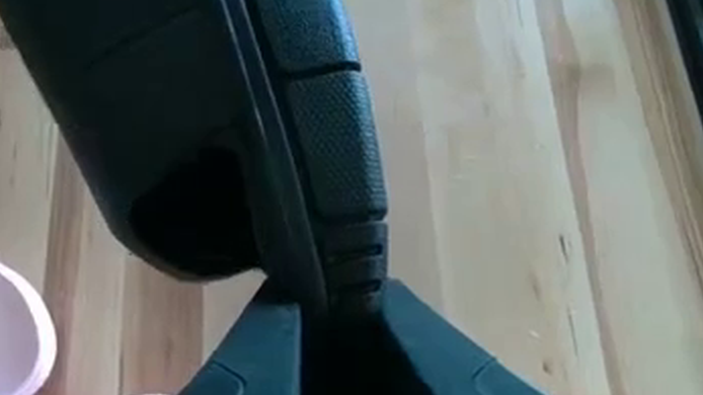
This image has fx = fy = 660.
(1) How far is the spot at pixel column 189, row 88 from where the picture was taken? Give it in centimetres. Use a full sentence.
Solution: The distance between the lens and the spot at pixel column 189, row 88 is 9.3 cm.
(2) How much extra distance from the camera does the spot at pixel column 606, row 69 have compared with the spot at pixel column 94, row 377? Give it in centimetres. Use a full sentence.
Solution: In this image, the spot at pixel column 606, row 69 is behind the spot at pixel column 94, row 377 by roughly 12.7 cm.
(3) Between the spot at pixel column 189, row 88 and the spot at pixel column 606, row 69, what's the distance? Give it in centimetres. Use a full sentence.
Solution: The distance from the spot at pixel column 189, row 88 to the spot at pixel column 606, row 69 is 42.1 cm.
(4) I want to know how far the spot at pixel column 699, row 31 is from the camera. Give it in centimetres. Use a full sentence.
Solution: The spot at pixel column 699, row 31 lies at roughly 46.9 cm from the camera.
(5) Is it the spot at pixel column 464, row 106 or the spot at pixel column 240, row 359 that's closer to the camera? Use a full sentence.
Solution: Of the two, the spot at pixel column 464, row 106 and the spot at pixel column 240, row 359, the one nearest the camera is the spot at pixel column 240, row 359.
(6) Range to the spot at pixel column 537, row 242? Give it in centimetres. Use a full sentence.
Solution: The depth of the spot at pixel column 537, row 242 is 40.5 cm.
